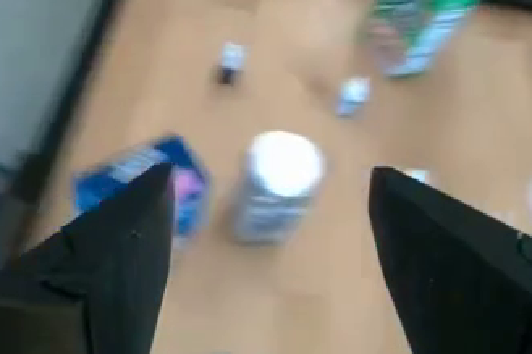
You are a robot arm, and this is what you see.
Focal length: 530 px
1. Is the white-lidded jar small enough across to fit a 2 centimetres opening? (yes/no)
no
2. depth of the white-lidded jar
In this image, the depth of the white-lidded jar is roughly 35.4 centimetres.
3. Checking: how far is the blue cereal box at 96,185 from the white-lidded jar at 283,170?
Going straight from the blue cereal box at 96,185 to the white-lidded jar at 283,170 covers 12.4 centimetres.
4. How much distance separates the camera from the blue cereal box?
In camera coordinates, the blue cereal box has a depth of 30.5 centimetres.
